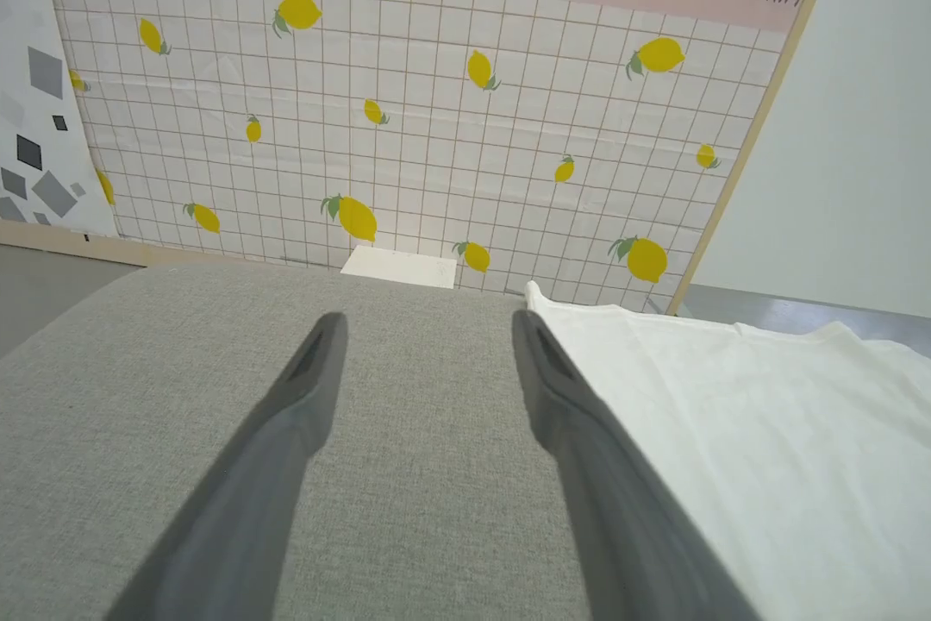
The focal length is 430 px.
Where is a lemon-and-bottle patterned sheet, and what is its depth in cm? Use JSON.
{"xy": [504, 134], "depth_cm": 76.0}
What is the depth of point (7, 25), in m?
0.759
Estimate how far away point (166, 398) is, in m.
0.247
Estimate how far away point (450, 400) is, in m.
0.258
